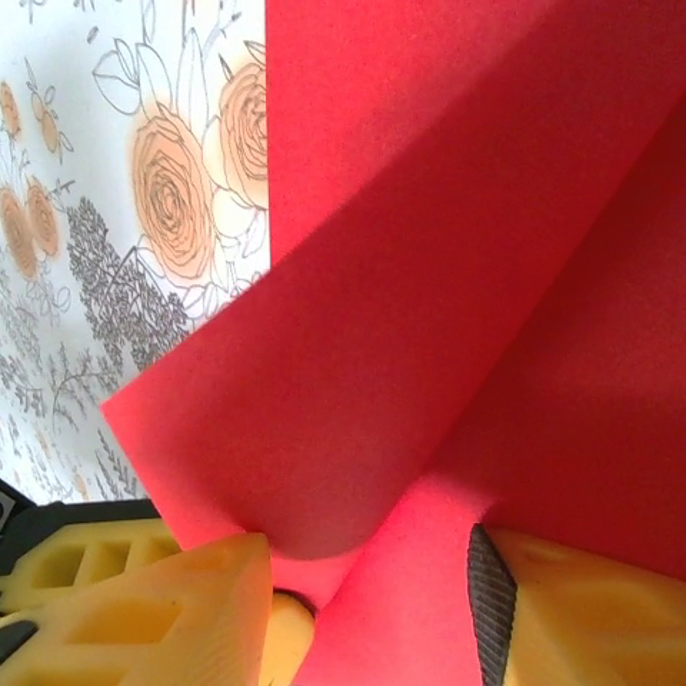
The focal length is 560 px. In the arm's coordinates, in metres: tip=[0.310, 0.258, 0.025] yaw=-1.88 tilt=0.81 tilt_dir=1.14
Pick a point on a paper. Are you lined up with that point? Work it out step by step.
Paper: at (506, 257)
Spot straight below the gripper: (417, 525)
Error right in the image ~ 0.016 m
Error up in the image ~ 0.051 m
Image right, in the arm's axes = (cos(yaw), sin(yaw)) = (cos(-1.88), sin(-1.88)) = (-0.304, -0.953)
Image up, in the arm's axes = (-sin(yaw), cos(yaw)) = (0.953, -0.304)
Move = error right * image right + error up * image up = 0.016 * (-0.304, -0.953) + 0.051 * (0.953, -0.304) = (0.044, -0.031) m
New position = tip + move = (0.310, 0.258) + (0.044, -0.031) = (0.354, 0.227) m
Length of the move = sqrt(0.044**2 + (-0.031)**2) = 0.054 m
Lined up (within 0.02 m)? 0.054 >= 0.02, so no
